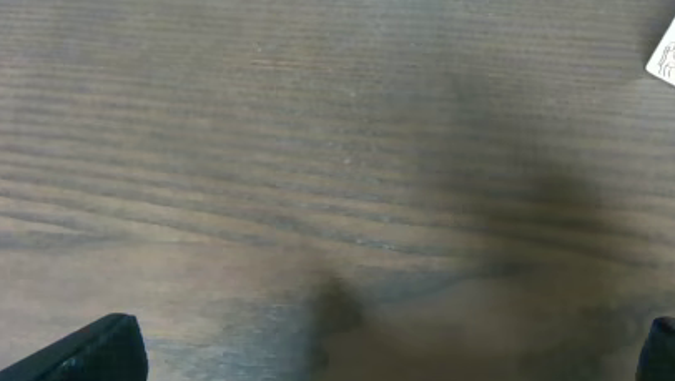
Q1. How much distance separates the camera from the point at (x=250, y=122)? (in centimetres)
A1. About 21.9 cm

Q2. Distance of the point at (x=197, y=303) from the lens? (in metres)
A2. About 0.191 m

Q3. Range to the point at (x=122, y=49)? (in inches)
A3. About 9.6 in

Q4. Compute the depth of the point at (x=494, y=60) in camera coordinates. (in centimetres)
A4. About 21.7 cm

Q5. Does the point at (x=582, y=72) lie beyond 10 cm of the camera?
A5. Yes

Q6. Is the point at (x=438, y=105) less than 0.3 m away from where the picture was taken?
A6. Yes

